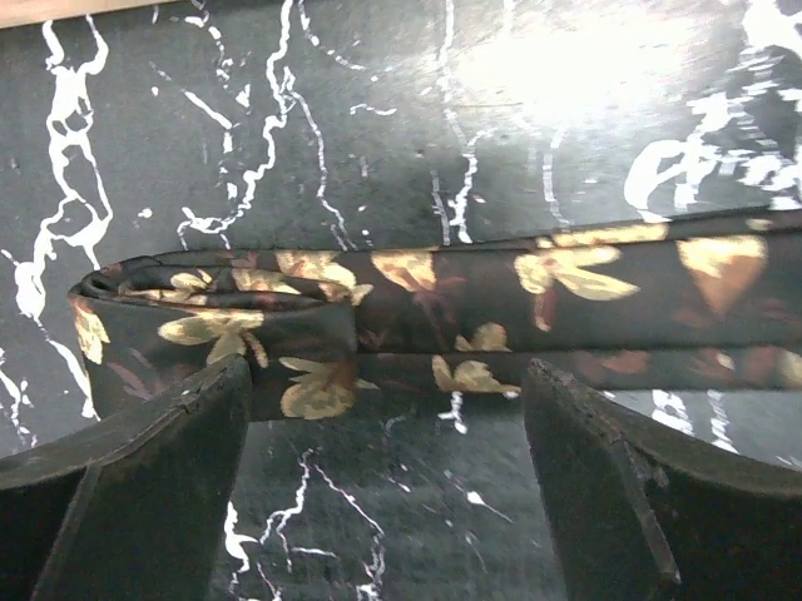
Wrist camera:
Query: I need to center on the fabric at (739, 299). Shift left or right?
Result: From what I can see, right.
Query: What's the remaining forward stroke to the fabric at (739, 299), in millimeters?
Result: It's 15 mm.
